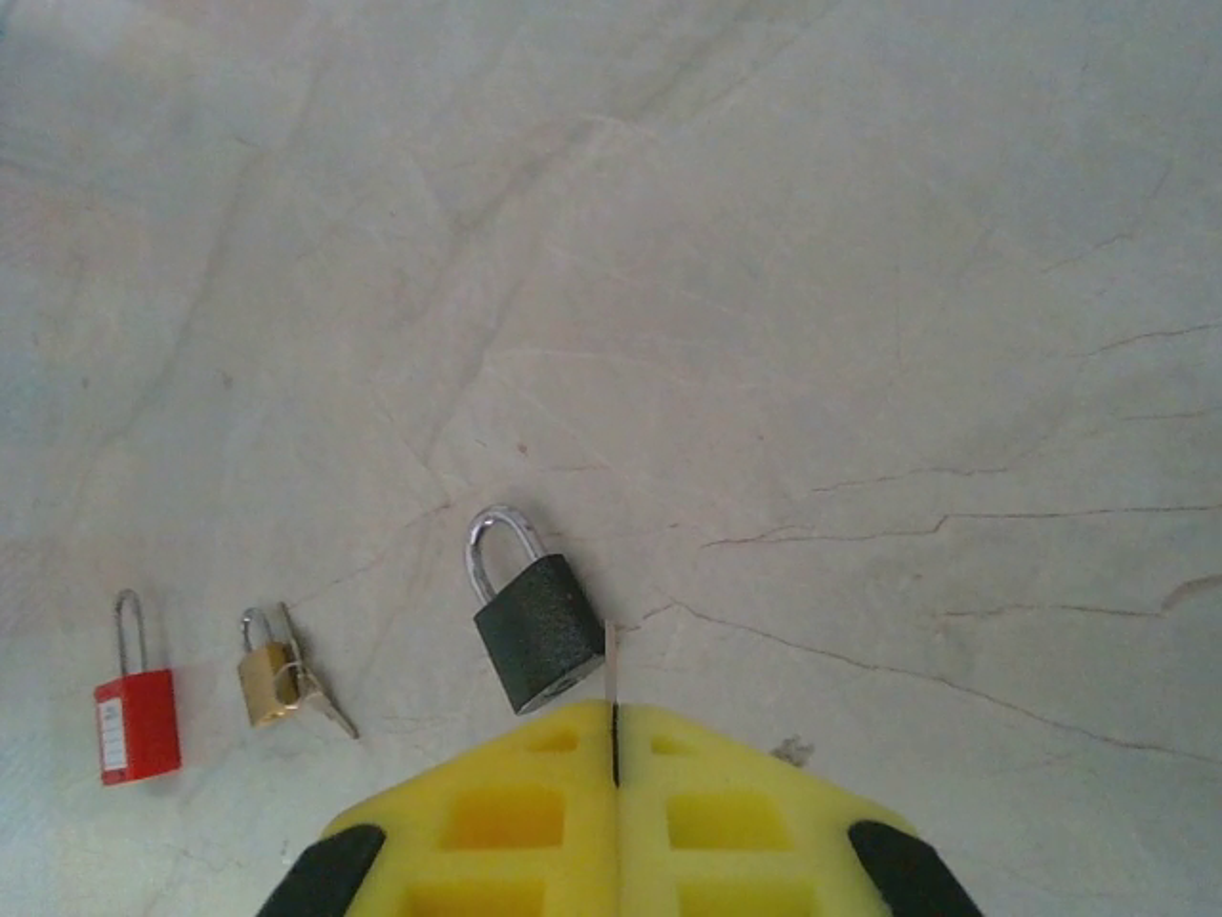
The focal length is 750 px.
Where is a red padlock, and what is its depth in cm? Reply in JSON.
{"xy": [138, 725], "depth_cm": 32.7}
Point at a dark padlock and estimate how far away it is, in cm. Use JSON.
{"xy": [541, 629], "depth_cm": 18.0}
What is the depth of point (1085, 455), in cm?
12.2
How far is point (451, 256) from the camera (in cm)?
22.4
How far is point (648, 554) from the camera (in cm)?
17.6
